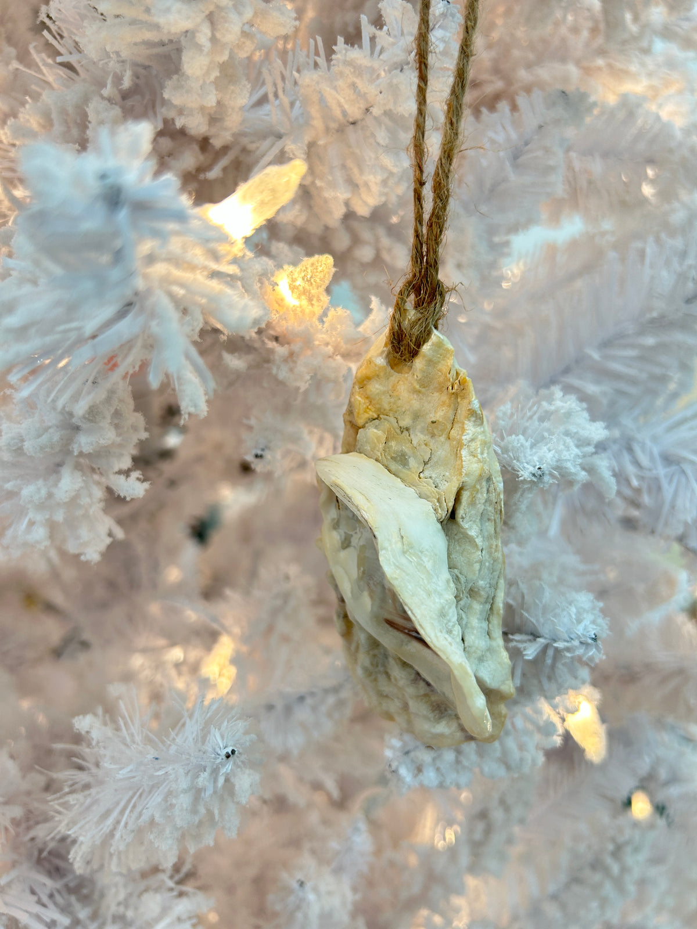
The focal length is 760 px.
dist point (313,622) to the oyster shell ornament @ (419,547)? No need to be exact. 8 cm
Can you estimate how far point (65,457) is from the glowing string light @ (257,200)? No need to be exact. 7 cm
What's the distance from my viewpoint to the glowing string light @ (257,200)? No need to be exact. 14 cm
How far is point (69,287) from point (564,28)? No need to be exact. 16 cm
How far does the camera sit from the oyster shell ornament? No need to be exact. 14 cm
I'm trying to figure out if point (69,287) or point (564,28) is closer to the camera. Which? point (69,287)
